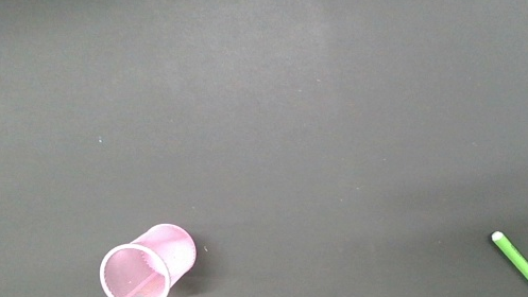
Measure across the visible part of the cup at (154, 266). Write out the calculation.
True span ~ 12.3 cm
Edges: (105, 293), (194, 245)
Apparent span = sqrt((194 - 105)**2 + (293 - 245)**2) = 101 px
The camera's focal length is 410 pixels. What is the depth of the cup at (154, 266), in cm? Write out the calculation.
Depth = focal length * true span / apparent span = 410 * 12.3 / 101 = 49.9 cm
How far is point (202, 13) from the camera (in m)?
0.52
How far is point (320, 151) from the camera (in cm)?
54.6
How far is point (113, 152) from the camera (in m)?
0.57
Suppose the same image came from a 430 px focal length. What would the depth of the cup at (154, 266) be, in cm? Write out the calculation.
Depth = focal length * true span / apparent span = 430 * 12.3 / 101 = 52.4 cm
